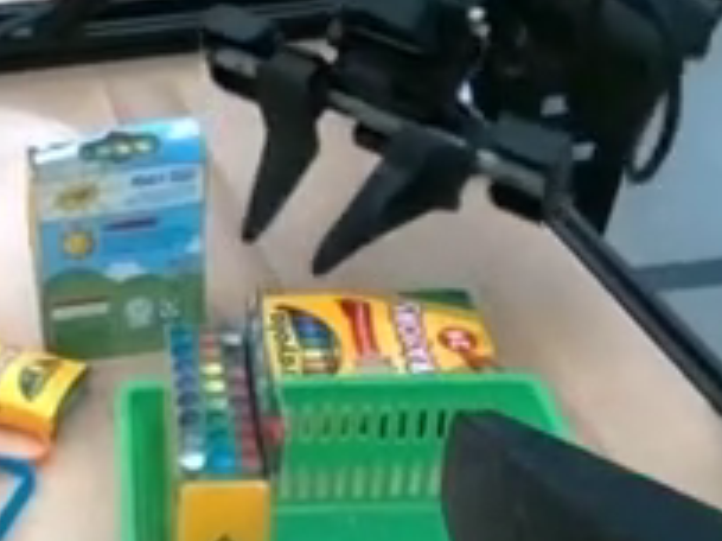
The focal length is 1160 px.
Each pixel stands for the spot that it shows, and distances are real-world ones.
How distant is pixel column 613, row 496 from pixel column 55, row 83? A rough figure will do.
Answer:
approximately 68 centimeters
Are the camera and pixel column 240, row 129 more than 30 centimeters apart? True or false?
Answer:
true
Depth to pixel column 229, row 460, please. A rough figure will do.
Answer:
approximately 33 centimeters
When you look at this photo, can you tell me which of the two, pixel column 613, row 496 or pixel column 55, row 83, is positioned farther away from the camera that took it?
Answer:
pixel column 55, row 83
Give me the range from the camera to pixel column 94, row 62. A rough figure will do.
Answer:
approximately 75 centimeters
